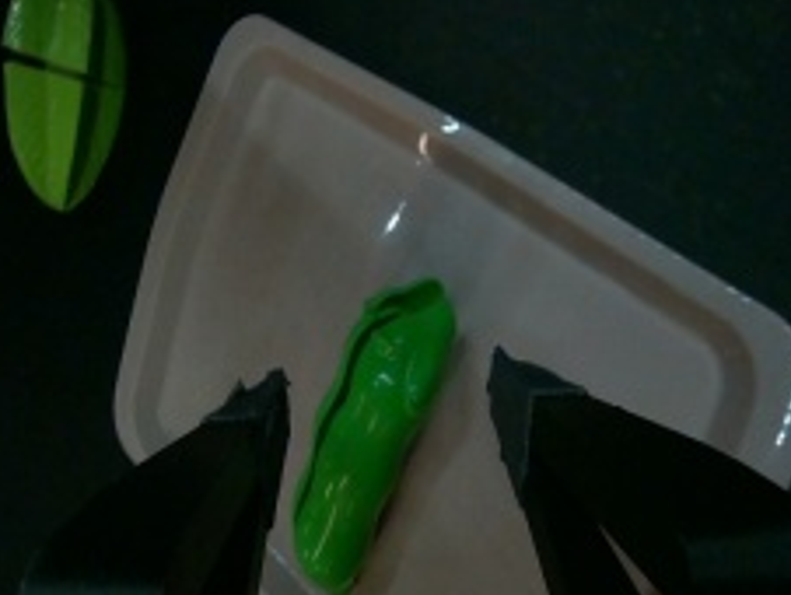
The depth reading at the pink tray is 23.4 centimetres.
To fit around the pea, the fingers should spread 3.2 centimetres.
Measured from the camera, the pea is 17.8 centimetres away.
